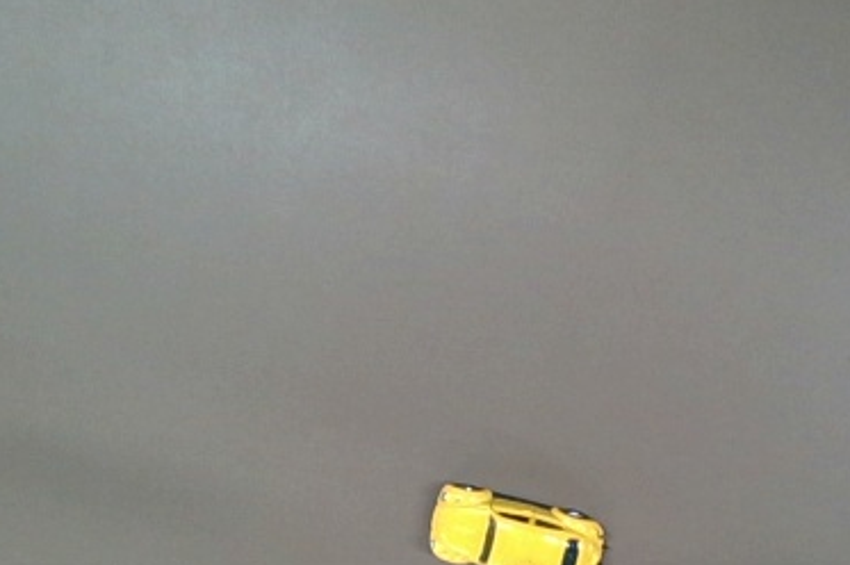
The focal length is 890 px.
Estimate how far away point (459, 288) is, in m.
0.55
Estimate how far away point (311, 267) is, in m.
0.55
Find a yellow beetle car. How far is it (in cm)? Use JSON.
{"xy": [516, 538], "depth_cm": 52.1}
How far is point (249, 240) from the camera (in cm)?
55.3
